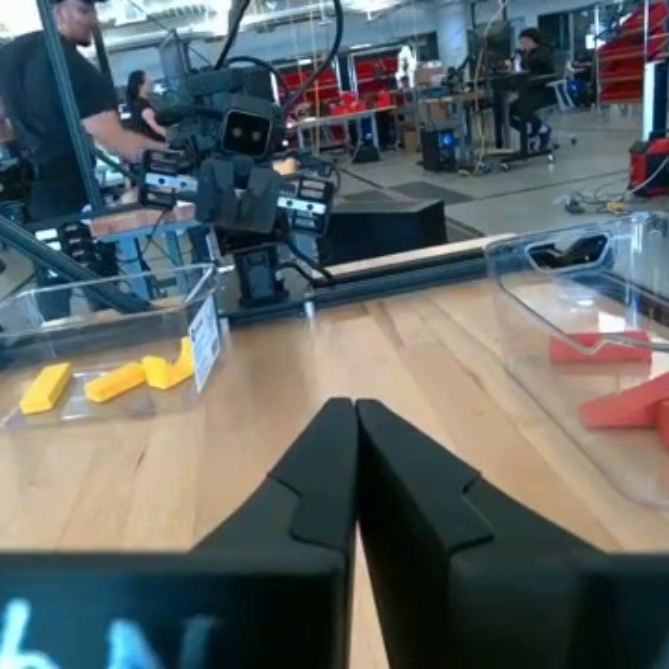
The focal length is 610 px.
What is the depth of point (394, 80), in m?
5.446
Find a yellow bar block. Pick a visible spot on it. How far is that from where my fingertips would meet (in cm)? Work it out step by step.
Where the fingertips would meet: pixel (355, 433), depth: about 10.9 cm
Yellow bar block: pixel (123, 380), depth: about 61.7 cm
Ahead = object depth - fingertip depth = 61.7 - 10.9 = 50.8 cm
Right of the fingertips: about -18.8 cm
Down from the fingertips: about 3.2 cm
Straight-line distance = sqrt(ahead^2 + right^2 + down^2) = sqrt(50.8^2 + (-18.8)^2 + 3.2^2) = 54.3 cm
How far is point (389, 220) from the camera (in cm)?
267.0
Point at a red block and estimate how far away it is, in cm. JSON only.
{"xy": [623, 409], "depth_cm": 42.0}
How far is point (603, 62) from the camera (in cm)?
512.3
